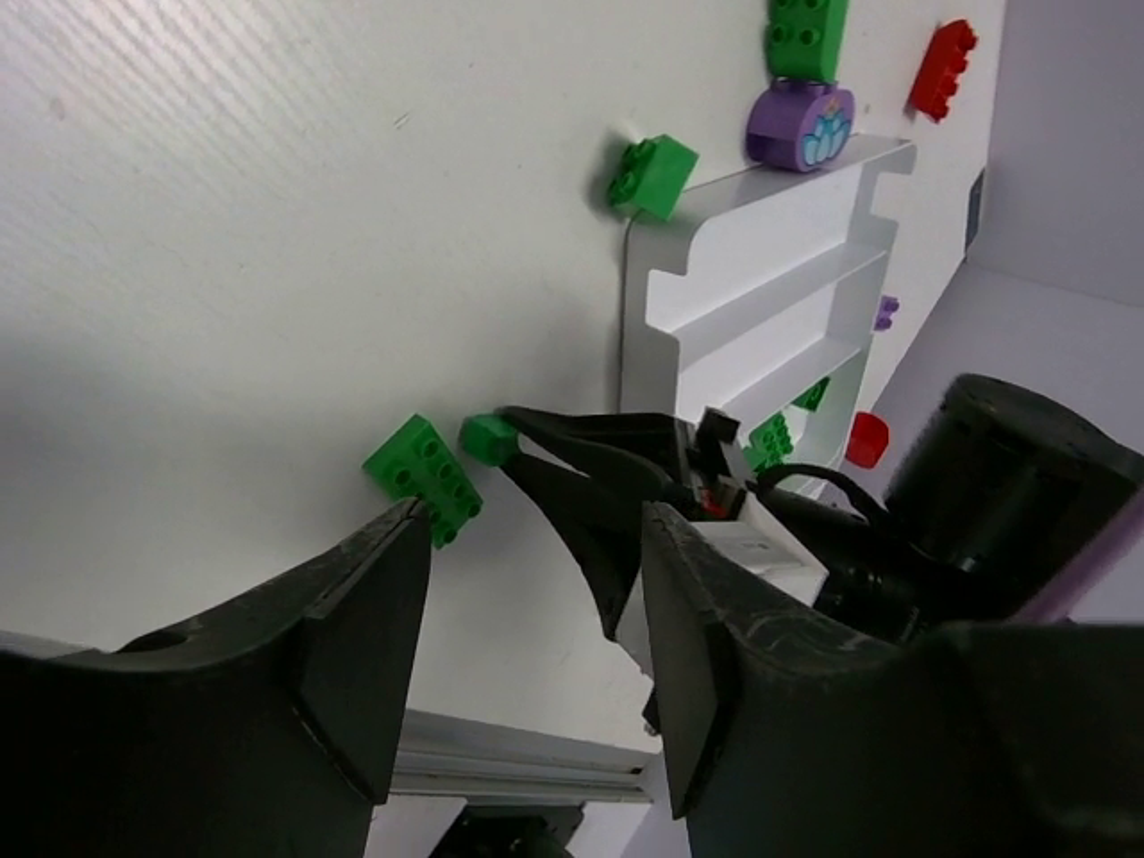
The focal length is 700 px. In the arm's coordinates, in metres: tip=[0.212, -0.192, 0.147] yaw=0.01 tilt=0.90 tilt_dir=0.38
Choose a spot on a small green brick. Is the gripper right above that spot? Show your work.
Small green brick: at (490, 438)
Where the gripper would land: (230, 337)
Error right in the image ~ 0.090 m
Error up in the image ~ -0.078 m
Image right, in the arm's axes = (cos(yaw), sin(yaw)) = (cos(0.01), sin(0.01)) = (1.000, 0.010)
Image up, in the arm's axes = (-sin(yaw), cos(yaw)) = (-0.010, 1.000)
Move = error right * image right + error up * image up = 0.090 * (1.000, 0.010) + (-0.078) * (-0.010, 1.000) = (0.091, -0.077) m
Goal = tip + move = (0.212, -0.192) + (0.091, -0.077) = (0.303, -0.269) m
Distance to move = sqrt(0.091**2 + (-0.077)**2) = 0.119 m
Lined up (within 0.02 m)? 0.119 >= 0.02, so no
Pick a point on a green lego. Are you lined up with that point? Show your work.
Green lego: at (415, 465)
Where the gripper would land: (230, 337)
Error right in the image ~ 0.055 m
Error up in the image ~ -0.077 m
Image right, in the arm's axes = (cos(yaw), sin(yaw)) = (cos(0.01), sin(0.01)) = (1.000, 0.010)
Image up, in the arm's axes = (-sin(yaw), cos(yaw)) = (-0.010, 1.000)
Move = error right * image right + error up * image up = 0.055 * (1.000, 0.010) + (-0.077) * (-0.010, 1.000) = (0.056, -0.076) m
Goal = tip + move = (0.212, -0.192) + (0.056, -0.076) = (0.268, -0.268) m
Distance to move = sqrt(0.056**2 + (-0.076)**2) = 0.094 m
Lined up (within 0.02 m)? 0.094 >= 0.02, so no
